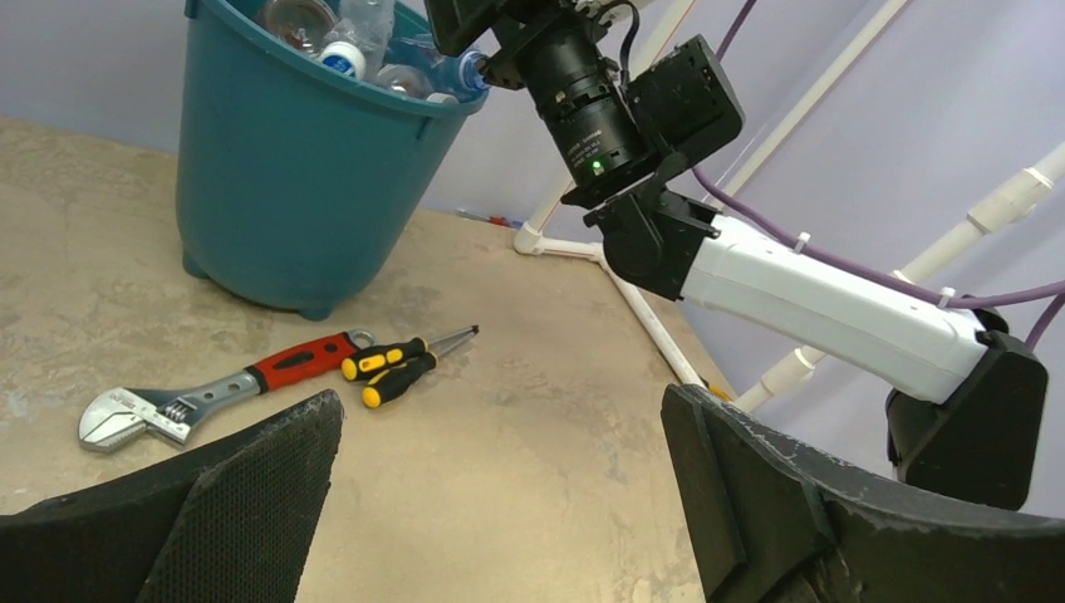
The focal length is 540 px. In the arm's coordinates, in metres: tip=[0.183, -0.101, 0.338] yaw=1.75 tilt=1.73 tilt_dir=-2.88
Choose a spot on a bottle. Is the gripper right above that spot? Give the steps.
Bottle: pixel (452, 72)
Where the gripper would land: below the picture
Offset right in the picture ≈ -0.050 m
Offset up in the picture ≈ 0.415 m
Picture right, in the arm's axes = (cos(yaw), sin(yaw)) = (cos(1.75), sin(1.75)) = (-0.178, 0.984)
Picture up, in the arm's axes = (-sin(yaw), cos(yaw)) = (-0.984, -0.178)
Move = offset right × picture right + offset up × picture up = -0.050 × (-0.178, 0.984) + 0.415 × (-0.984, -0.178) = (-0.399, -0.123) m
Target = tip + move = (0.183, -0.101) + (-0.399, -0.123) = (-0.216, -0.224) m
Length of the move = √((-0.399)² + (-0.123)²) = 0.418 m
Lined up (within 0.02 m)? 0.418 ≥ 0.02, so no
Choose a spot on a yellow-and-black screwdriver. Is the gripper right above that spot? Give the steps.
Yellow-and-black screwdriver: pixel (397, 377)
Where the gripper would land: below the picture
Offset right in the picture ≈ 0.018 m
Offset up in the picture ≈ 0.278 m
Picture right, in the arm's axes = (cos(yaw), sin(yaw)) = (cos(1.75), sin(1.75)) = (-0.178, 0.984)
Picture up, in the arm's axes = (-sin(yaw), cos(yaw)) = (-0.984, -0.178)
Move = offset right × picture right + offset up × picture up = 0.018 × (-0.178, 0.984) + 0.278 × (-0.984, -0.178) = (-0.277, -0.032) m
Target = tip + move = (0.183, -0.101) + (-0.277, -0.032) = (-0.094, -0.133) m
Length of the move = √((-0.277)² + (-0.032)²) = 0.279 m
Lined up (within 0.02 m)? 0.279 ≥ 0.02, so no
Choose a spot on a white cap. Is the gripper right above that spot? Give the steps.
White cap: pixel (349, 55)
Where the gripper would land: below the picture
Offset right in the picture ≈ -0.125 m
Offset up in the picture ≈ 0.347 m
Picture right, in the arm's axes = (cos(yaw), sin(yaw)) = (cos(1.75), sin(1.75)) = (-0.178, 0.984)
Picture up, in the arm's axes = (-sin(yaw), cos(yaw)) = (-0.984, -0.178)
Move = offset right × picture right + offset up × picture up = -0.125 × (-0.178, 0.984) + 0.347 × (-0.984, -0.178) = (-0.319, -0.185) m
Target = tip + move = (0.183, -0.101) + (-0.319, -0.185) = (-0.136, -0.286) m
Length of the move = √((-0.319)² + (-0.185)²) = 0.369 m
Lined up (within 0.02 m)? 0.369 ≥ 0.02, so no
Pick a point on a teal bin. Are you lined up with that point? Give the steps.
Teal bin: pixel (312, 151)
Where the gripper would land: below the picture
Offset right in the picture ≈ -0.120 m
Offset up in the picture ≈ 0.291 m
Picture right, in the arm's axes = (cos(yaw), sin(yaw)) = (cos(1.75), sin(1.75)) = (-0.178, 0.984)
Picture up, in the arm's axes = (-sin(yaw), cos(yaw)) = (-0.984, -0.178)
Move = offset right × picture right + offset up × picture up = -0.120 × (-0.178, 0.984) + 0.291 × (-0.984, -0.178) = (-0.265, -0.170) m
Target = tip + move = (0.183, -0.101) + (-0.265, -0.170) = (-0.082, -0.271) m
Length of the move = √((-0.265)² + (-0.170)²) = 0.315 m
Lined up (within 0.02 m)? 0.315 ≥ 0.02, so no
